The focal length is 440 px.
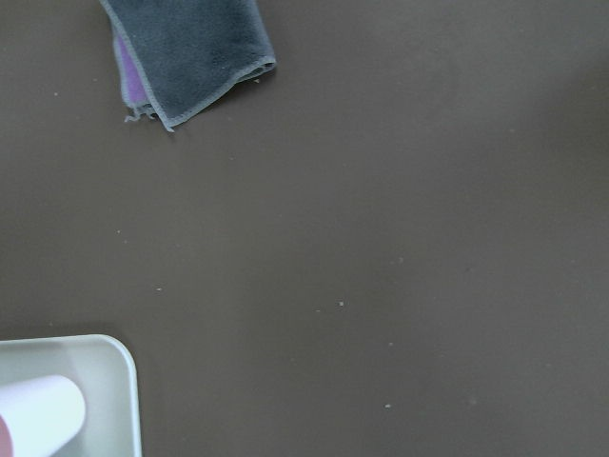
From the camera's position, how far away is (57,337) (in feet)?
1.213

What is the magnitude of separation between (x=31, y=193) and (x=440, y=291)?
1.148 feet

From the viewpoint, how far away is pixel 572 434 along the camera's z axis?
297mm

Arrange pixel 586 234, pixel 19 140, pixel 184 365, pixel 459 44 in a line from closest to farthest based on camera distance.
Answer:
pixel 586 234
pixel 459 44
pixel 184 365
pixel 19 140

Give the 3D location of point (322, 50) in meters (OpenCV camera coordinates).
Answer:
(0.013, -0.137, 0.342)

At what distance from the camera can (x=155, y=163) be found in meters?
0.363

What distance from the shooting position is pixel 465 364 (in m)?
0.312

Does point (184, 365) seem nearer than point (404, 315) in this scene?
No

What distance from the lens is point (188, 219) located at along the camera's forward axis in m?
0.355

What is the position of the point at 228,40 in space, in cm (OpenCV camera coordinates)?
(-6.0, -14.7, 34.6)

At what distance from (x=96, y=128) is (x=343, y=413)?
307mm

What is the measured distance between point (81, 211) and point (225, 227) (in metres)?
0.130

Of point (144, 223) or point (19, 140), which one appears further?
point (19, 140)

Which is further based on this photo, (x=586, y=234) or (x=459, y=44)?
(x=459, y=44)

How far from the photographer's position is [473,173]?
31.7cm

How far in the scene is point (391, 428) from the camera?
0.319 metres

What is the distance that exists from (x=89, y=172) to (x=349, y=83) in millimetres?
229

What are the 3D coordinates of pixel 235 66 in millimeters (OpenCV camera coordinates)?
(-55, -126, 344)

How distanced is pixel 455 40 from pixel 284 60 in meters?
0.129

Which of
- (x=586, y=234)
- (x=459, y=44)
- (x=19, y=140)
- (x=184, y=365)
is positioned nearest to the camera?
(x=586, y=234)

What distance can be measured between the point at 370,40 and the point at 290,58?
2.48 inches

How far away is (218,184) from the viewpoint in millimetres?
352

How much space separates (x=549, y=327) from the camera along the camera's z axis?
30.3 centimetres
